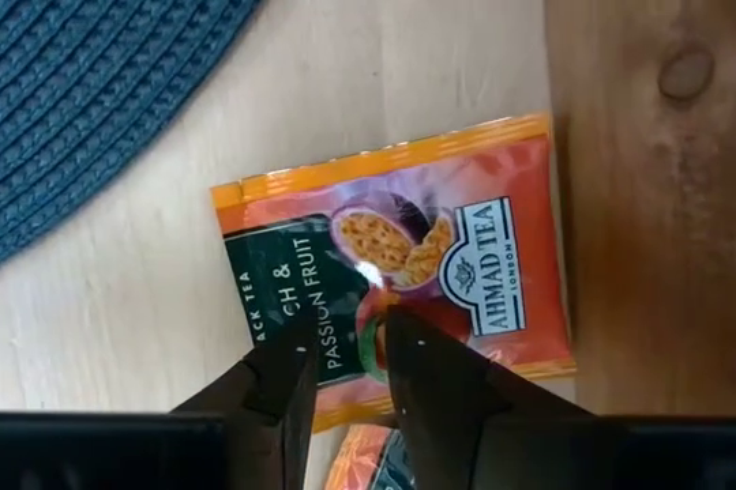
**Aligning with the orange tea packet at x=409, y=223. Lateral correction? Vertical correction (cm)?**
Slide 1.0 centimeters to the right and 2.8 centimeters up.

